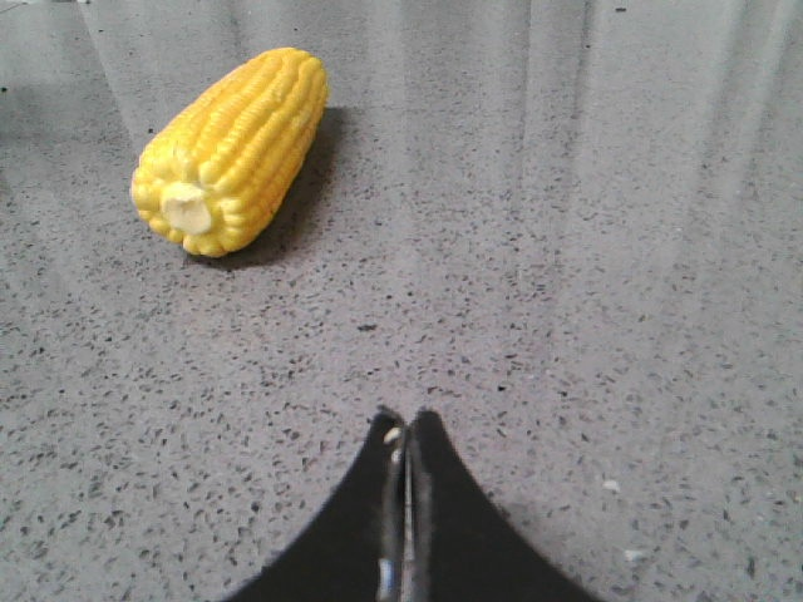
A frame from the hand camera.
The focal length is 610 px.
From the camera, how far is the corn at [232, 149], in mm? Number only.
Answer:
217
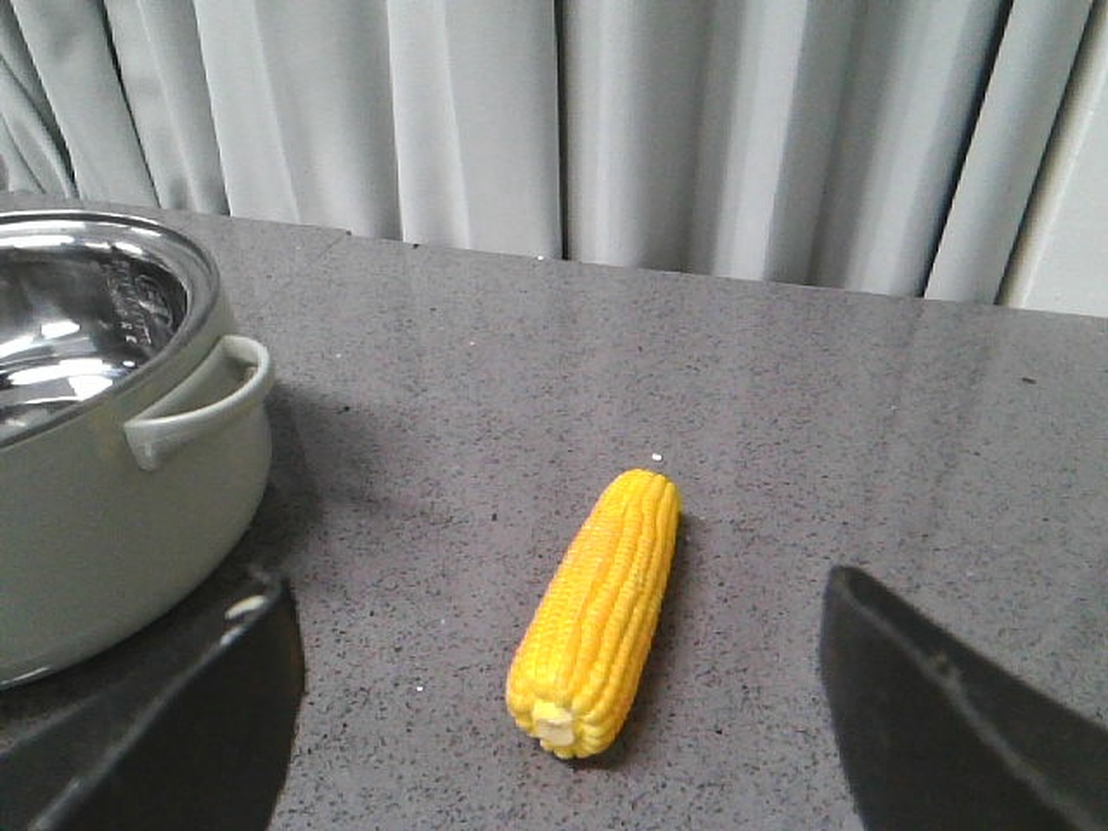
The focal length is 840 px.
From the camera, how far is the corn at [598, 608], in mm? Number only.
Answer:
354
